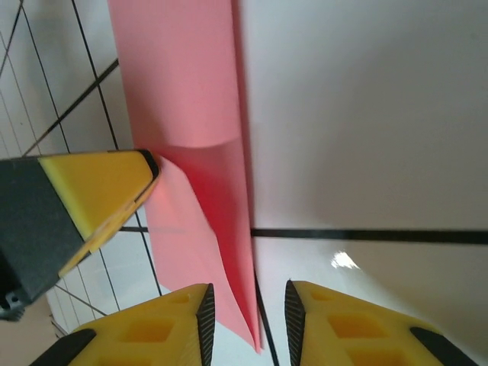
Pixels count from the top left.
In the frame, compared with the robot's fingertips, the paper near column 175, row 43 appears higher.
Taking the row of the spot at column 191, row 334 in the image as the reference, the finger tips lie above it.
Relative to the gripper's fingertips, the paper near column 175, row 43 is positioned 3.2 cm left, 7.0 cm up and 7.6 cm forward.
